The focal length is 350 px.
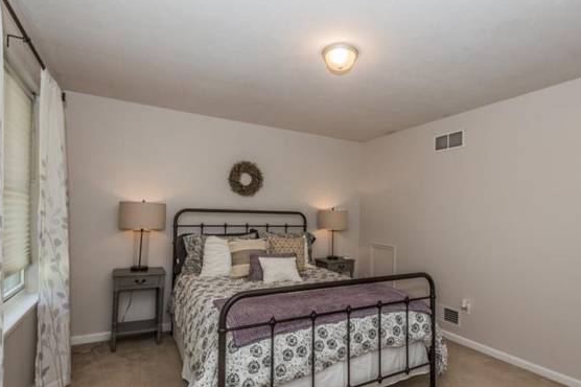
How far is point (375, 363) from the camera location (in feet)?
7.52

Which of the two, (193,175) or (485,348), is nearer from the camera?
(485,348)

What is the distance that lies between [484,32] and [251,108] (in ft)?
7.54

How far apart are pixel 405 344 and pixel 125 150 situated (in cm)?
327

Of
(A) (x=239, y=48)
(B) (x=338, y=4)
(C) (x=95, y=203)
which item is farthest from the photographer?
(C) (x=95, y=203)

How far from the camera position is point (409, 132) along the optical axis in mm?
4279

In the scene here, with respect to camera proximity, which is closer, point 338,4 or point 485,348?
point 338,4

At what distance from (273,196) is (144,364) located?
7.55 feet

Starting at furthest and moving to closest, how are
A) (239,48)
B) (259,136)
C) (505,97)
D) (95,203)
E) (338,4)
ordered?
(259,136)
(95,203)
(505,97)
(239,48)
(338,4)

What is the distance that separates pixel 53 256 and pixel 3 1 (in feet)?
5.14

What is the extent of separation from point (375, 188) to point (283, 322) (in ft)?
10.2

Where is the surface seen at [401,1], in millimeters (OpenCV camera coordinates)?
(593, -998, 1887)

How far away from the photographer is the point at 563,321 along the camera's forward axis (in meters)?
2.56

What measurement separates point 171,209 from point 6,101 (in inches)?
71.5

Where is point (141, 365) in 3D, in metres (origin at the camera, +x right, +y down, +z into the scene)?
(-1.26, 1.48, 3.02)

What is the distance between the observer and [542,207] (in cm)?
279

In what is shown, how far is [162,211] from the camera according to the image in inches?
141

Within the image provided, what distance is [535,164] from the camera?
2.88 meters

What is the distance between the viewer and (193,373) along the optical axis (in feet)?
7.40

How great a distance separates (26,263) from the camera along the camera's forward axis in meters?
2.77

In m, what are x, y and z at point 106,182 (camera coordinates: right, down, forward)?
(-1.84, -0.09, 3.76)

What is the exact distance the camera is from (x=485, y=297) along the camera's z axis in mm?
3188

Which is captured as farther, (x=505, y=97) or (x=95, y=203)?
(x=95, y=203)
